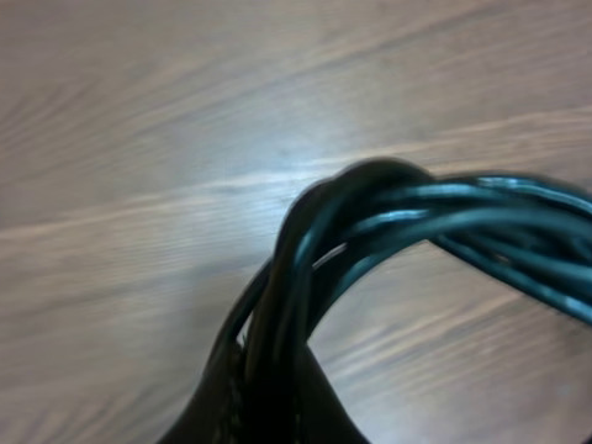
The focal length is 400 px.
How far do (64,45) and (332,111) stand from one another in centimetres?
25.8

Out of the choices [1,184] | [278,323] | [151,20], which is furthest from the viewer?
[151,20]

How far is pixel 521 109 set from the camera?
407 millimetres

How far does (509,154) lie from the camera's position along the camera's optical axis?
1.317ft

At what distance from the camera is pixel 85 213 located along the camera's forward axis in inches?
13.73

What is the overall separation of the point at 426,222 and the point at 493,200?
0.53 inches

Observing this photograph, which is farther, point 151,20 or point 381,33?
point 381,33

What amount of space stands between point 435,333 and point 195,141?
0.285 m

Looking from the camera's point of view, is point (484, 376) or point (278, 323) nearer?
point (278, 323)

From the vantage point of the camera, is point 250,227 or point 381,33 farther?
point 381,33

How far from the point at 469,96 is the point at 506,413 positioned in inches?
11.91

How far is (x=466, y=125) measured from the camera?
399 millimetres

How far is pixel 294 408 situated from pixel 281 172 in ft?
1.022

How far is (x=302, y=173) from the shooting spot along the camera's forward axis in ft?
1.230

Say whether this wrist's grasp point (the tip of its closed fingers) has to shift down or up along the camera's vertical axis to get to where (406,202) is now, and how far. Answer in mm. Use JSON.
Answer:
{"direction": "up", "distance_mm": 38}

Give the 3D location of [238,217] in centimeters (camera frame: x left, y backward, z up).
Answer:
(5.3, -36.4, 0.4)

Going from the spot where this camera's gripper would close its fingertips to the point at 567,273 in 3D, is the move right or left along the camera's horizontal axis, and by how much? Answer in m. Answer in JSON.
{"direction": "right", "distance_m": 0.059}

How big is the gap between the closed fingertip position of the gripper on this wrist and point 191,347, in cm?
28.0

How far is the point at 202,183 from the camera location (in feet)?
1.192

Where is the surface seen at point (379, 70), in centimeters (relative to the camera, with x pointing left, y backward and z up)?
(-8.0, -39.3, 14.6)

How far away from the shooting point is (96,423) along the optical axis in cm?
33.5

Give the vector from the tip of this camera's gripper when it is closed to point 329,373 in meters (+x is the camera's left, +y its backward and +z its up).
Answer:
(-0.037, -0.268, -0.102)

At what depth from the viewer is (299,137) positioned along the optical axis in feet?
1.239

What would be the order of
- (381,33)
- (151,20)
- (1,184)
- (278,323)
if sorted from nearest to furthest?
(278,323)
(1,184)
(151,20)
(381,33)

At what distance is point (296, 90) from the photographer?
1.251 feet

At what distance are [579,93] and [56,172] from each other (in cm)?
51.2

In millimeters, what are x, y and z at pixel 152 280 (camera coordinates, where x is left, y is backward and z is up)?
(129, -351, -52)
